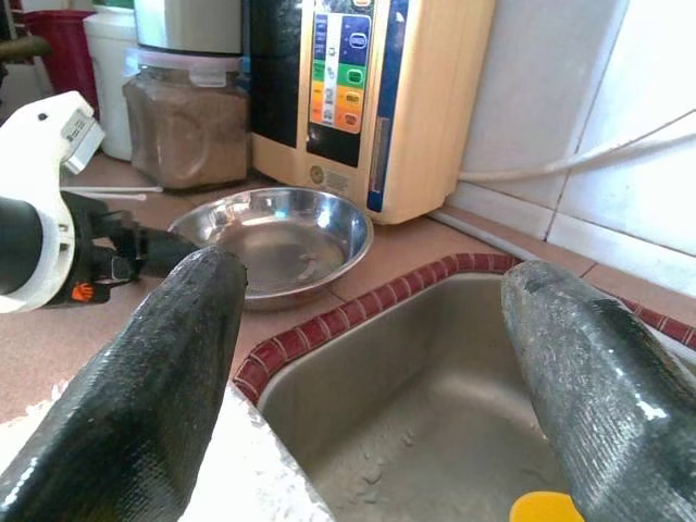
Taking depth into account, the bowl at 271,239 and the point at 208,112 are 172 millimetres apart.
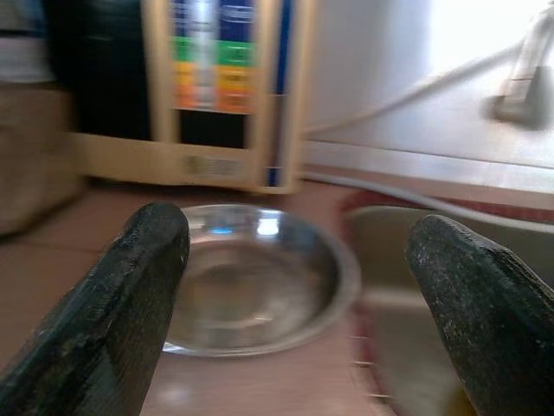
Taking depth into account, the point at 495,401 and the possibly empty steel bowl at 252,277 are 205 millimetres apart.
